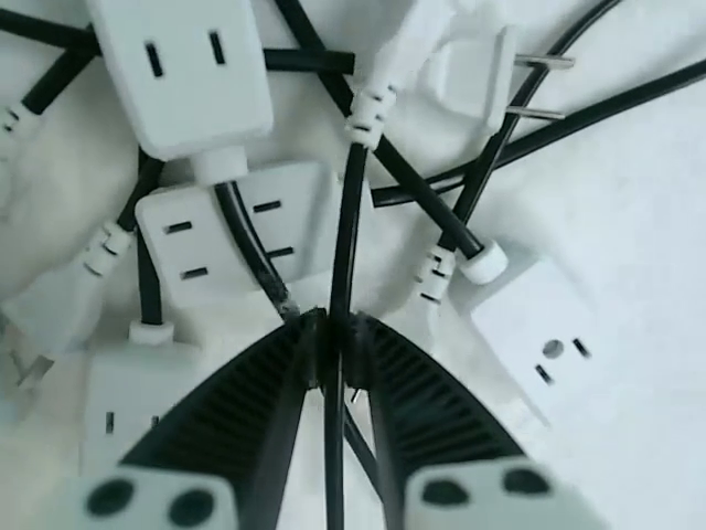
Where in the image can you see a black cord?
[350,211]

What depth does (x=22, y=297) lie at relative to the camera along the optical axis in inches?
5.47

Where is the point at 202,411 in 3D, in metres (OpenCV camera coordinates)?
(-0.027, 0.029, 0.095)

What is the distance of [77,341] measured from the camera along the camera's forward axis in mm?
143

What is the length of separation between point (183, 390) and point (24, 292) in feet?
0.17

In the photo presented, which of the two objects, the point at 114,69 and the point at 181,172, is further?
the point at 181,172

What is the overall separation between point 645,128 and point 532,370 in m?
0.08

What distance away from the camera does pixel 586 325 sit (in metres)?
0.14

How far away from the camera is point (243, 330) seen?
0.502ft

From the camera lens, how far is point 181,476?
0.08 metres

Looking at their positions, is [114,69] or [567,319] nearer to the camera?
[114,69]

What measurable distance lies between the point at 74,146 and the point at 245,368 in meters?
0.08

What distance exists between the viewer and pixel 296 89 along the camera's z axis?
135mm

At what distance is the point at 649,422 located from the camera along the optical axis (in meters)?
0.17

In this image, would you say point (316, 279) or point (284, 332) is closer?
point (284, 332)

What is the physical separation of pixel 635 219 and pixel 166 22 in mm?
136

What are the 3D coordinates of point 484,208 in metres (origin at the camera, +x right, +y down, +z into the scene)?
(0.040, -0.014, 0.146)

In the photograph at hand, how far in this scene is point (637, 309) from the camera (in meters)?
0.16
